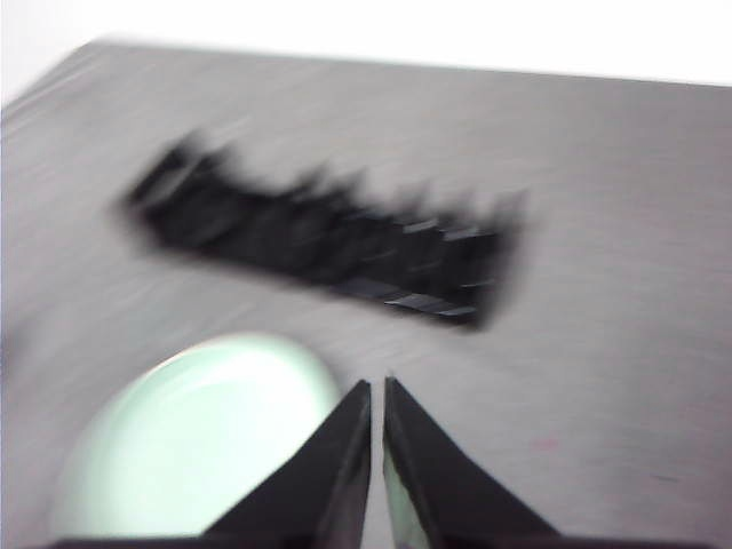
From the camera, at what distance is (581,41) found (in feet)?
2.22

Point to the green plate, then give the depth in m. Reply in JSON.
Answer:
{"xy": [200, 439], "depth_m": 0.435}

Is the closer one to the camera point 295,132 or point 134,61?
point 295,132

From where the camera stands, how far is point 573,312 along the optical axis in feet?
1.58

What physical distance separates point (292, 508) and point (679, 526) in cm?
39.9

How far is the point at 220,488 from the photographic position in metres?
0.41

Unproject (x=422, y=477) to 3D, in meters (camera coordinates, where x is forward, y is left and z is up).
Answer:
(0.079, -0.007, -0.031)

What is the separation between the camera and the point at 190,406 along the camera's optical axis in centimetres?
45.5

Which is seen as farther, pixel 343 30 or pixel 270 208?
pixel 343 30

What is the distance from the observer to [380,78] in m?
0.76

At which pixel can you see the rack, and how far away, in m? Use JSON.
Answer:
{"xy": [333, 245], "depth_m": 0.536}

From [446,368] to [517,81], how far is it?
45.3 centimetres

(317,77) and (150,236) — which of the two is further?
(317,77)

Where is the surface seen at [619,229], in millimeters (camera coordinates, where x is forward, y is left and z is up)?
(538, -253, 45)

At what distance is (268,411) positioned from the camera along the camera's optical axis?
44.3cm

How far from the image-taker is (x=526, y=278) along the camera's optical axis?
512 millimetres

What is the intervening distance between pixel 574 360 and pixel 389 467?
1.262 feet

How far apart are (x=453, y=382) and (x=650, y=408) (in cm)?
15.8

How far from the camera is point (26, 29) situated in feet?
3.15
